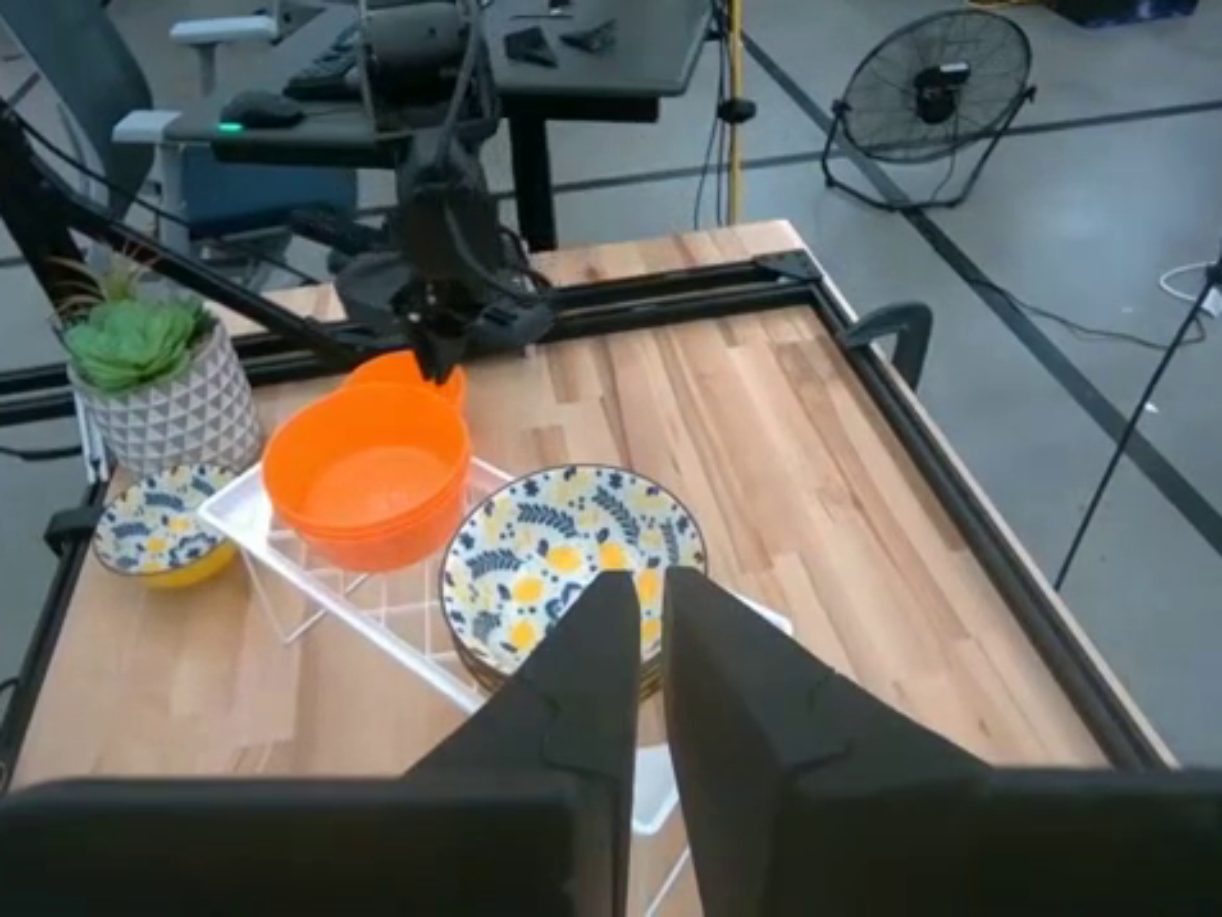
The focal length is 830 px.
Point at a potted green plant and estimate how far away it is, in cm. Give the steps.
Location: (154, 367)
Opposite edges: (112, 269), (194, 462)
Size in pixels = sqrt((194 - 112)^2 + (462 - 269)^2) = 210 px
Actual size: about 17.6 cm
Depth = focal length * actual size / size in pixels = 830 * 17.6 / 210 = 69.6 cm
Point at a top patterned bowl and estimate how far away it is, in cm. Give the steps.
Location: (582, 521)
Opposite edges: (442, 578), (705, 558)
Size in pixels = sqrt((705 - 442)^2 + (578 - 558)^2) = 264 px
Actual size: about 12.7 cm
Depth = focal length * actual size / size in pixels = 830 * 12.7 / 264 = 39.9 cm
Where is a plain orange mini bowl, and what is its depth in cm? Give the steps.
Location: (365, 464)
Opposite edges: (265, 476), (464, 476)
Size in pixels = 464 - 265 = 199 px
Actual size: about 11.4 cm
Depth = focal length * actual size / size in pixels = 830 * 11.4 / 199 = 47.5 cm
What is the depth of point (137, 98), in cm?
167.0
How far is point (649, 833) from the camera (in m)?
0.509
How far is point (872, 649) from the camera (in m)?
0.596
